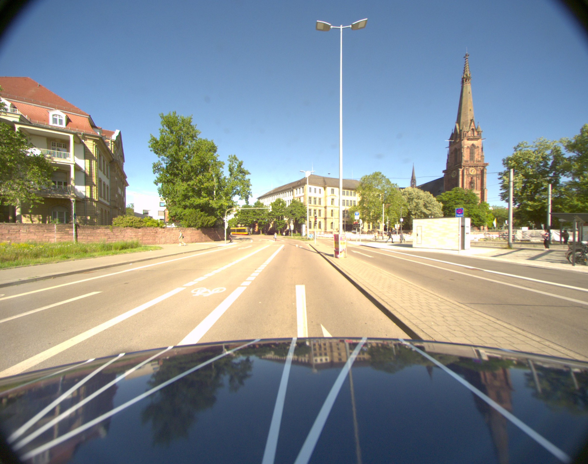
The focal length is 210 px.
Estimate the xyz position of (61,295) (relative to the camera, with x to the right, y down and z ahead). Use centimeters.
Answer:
(-680, 179, 601)

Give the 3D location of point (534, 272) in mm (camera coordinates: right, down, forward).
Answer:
(10011, 1603, 8647)

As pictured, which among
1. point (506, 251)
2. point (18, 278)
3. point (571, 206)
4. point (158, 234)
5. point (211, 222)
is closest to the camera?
point (18, 278)

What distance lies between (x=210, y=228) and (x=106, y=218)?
62.5 ft

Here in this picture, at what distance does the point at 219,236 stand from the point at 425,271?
1361 inches

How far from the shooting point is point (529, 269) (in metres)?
9.28

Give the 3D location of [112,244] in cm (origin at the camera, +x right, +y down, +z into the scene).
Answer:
(-1603, 88, 1811)

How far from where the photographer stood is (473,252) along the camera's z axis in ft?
54.2

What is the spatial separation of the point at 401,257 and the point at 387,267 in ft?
16.8

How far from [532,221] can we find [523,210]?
3.27 m

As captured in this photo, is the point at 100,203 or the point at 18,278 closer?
the point at 18,278

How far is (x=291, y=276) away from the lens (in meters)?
7.68

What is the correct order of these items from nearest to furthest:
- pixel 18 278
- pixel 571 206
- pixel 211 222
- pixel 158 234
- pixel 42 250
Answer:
pixel 18 278 → pixel 42 250 → pixel 158 234 → pixel 211 222 → pixel 571 206

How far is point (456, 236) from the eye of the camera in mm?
17235

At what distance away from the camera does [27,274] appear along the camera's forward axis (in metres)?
8.56

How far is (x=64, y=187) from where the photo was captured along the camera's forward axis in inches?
1247

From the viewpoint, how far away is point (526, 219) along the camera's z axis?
4119cm

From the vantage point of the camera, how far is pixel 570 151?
38.8 m

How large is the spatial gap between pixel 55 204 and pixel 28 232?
1340 cm

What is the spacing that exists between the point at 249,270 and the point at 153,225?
22604 millimetres

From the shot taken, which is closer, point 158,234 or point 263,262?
point 263,262

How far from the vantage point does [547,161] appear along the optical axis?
43.0 meters

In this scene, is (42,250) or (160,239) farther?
(160,239)
